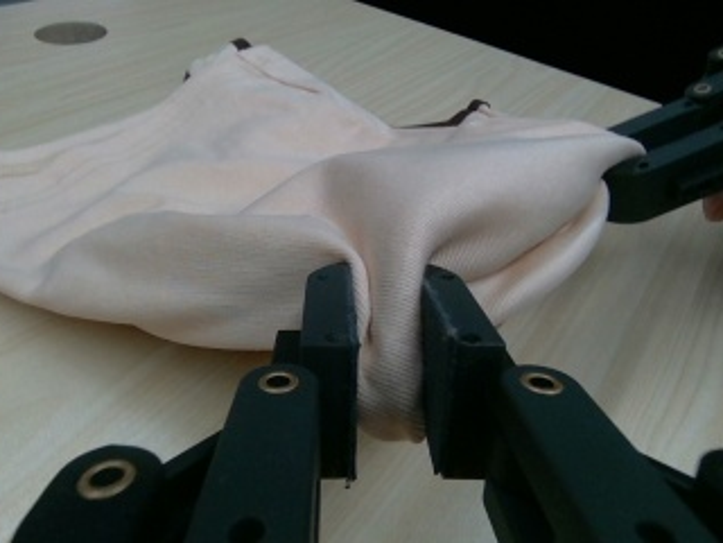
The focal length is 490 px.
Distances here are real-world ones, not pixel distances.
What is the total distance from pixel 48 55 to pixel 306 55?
179mm

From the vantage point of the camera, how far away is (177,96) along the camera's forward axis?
0.881 feet

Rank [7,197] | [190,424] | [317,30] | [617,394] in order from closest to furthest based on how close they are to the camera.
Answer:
[190,424] → [617,394] → [7,197] → [317,30]

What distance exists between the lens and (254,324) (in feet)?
0.455

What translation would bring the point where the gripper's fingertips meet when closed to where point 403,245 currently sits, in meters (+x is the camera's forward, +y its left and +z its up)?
(-0.011, -0.005, 0.013)

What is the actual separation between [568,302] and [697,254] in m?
0.085

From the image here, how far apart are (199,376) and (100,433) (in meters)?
0.033

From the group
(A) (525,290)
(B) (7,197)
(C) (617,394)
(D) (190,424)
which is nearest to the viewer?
(A) (525,290)

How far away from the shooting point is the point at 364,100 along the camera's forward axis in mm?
323

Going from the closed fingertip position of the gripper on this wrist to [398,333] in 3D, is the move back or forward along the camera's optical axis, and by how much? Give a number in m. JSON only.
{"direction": "back", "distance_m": 0.020}

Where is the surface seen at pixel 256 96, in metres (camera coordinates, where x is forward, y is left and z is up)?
(0.268, 0.058, 0.097)

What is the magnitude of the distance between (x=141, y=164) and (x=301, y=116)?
85mm

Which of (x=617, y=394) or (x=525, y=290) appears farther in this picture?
(x=617, y=394)

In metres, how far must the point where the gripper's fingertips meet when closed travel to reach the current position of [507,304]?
0.032

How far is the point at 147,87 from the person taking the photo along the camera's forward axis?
304 millimetres

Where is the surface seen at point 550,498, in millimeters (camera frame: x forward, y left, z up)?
(54, -20, -25)

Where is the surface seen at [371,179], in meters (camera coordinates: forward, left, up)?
(0.125, -0.002, 0.023)

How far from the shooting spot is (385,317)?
0.096 m

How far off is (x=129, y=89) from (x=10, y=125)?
0.237ft

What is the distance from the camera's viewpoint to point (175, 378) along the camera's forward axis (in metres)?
0.159

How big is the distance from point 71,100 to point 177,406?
22.6 cm

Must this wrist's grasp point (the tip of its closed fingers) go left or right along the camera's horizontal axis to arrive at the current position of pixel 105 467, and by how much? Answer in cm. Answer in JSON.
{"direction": "left", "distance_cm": 3.4}

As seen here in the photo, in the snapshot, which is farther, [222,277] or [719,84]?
[719,84]

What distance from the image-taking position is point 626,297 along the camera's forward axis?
0.702 feet

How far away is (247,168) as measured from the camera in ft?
0.727

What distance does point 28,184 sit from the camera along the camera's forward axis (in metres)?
0.212

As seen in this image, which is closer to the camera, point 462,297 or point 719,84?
point 462,297
